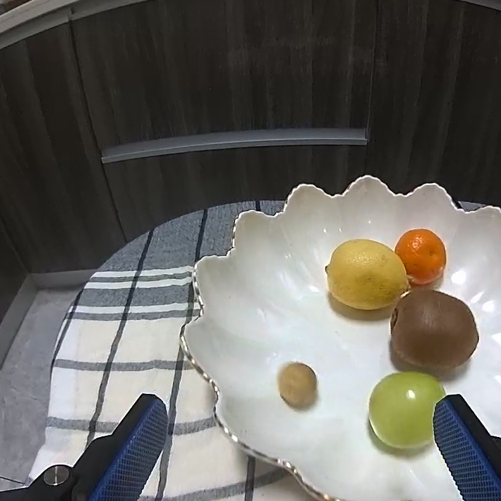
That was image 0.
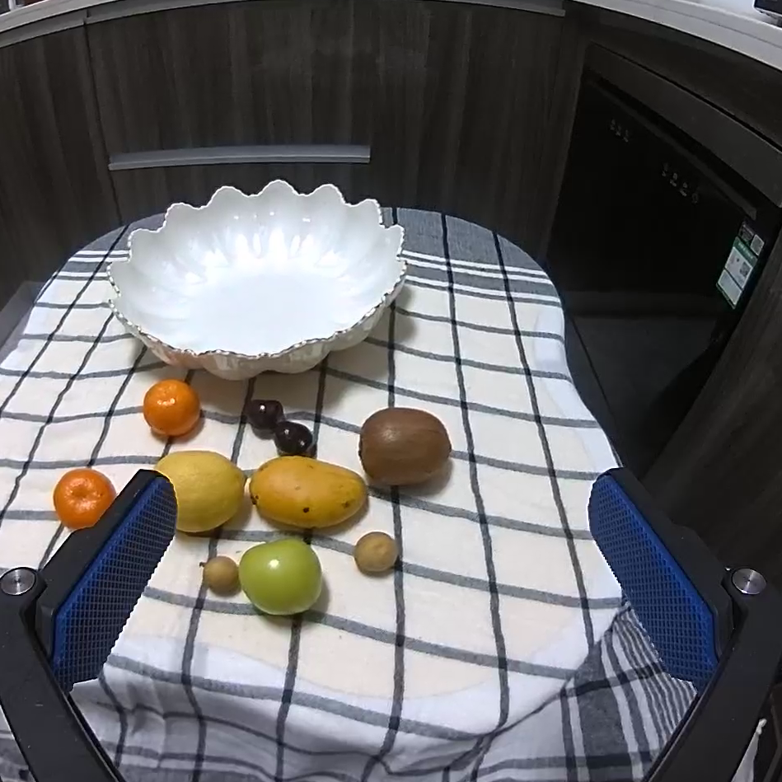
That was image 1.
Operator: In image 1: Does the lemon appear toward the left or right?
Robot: Left.
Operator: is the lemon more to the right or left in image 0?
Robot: Right.
